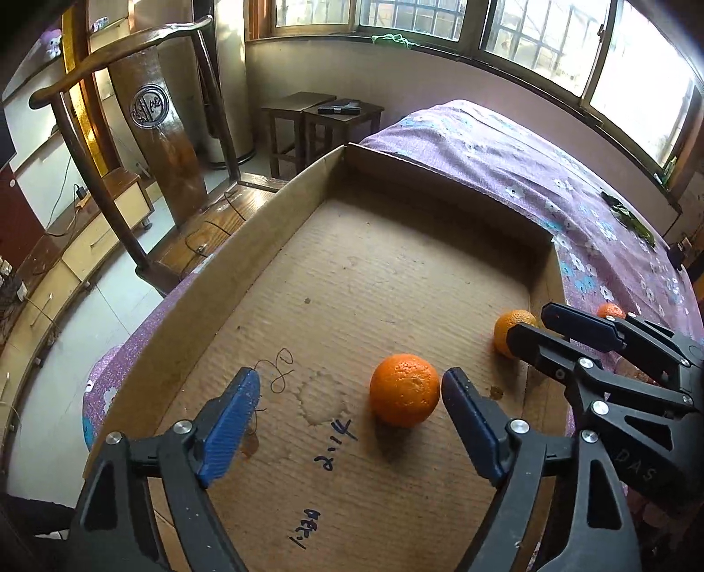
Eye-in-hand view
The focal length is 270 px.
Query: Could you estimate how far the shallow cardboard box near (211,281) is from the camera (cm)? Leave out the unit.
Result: 13.1
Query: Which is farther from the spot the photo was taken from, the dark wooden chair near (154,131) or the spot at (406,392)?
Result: dark wooden chair near (154,131)
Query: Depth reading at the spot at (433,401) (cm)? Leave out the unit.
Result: 11.4
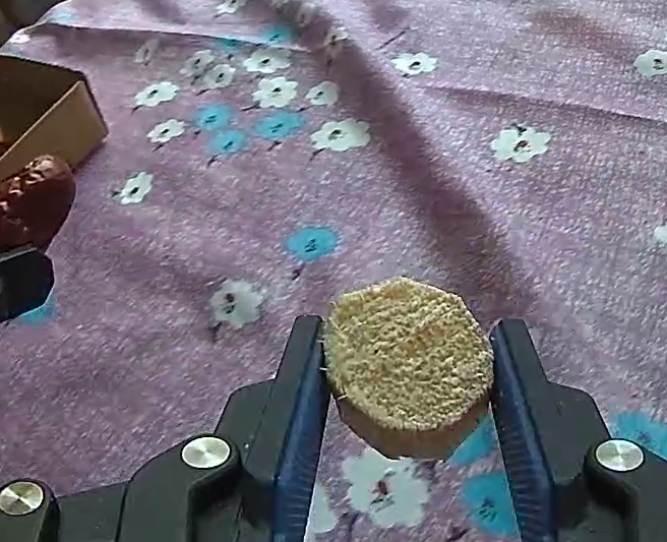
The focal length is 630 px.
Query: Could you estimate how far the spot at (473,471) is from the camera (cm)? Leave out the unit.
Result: 17.1
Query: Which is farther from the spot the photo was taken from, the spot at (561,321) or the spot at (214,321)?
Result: spot at (214,321)
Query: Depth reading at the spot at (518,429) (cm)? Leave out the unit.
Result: 8.8
